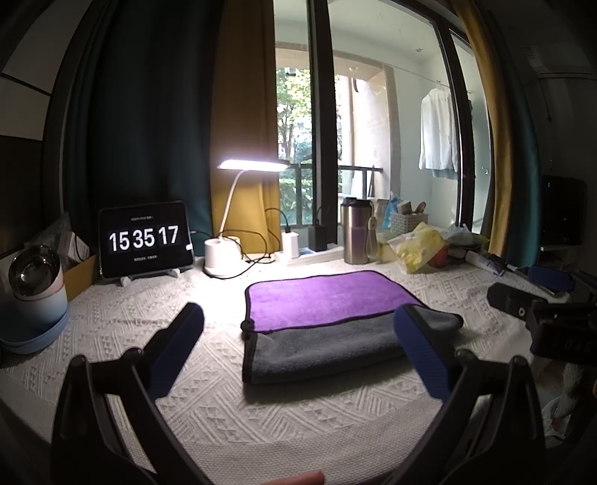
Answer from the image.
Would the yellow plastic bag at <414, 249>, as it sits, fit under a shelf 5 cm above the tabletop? No
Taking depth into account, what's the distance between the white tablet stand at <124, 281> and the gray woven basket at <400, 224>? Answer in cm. That's roughly 75.4 cm.
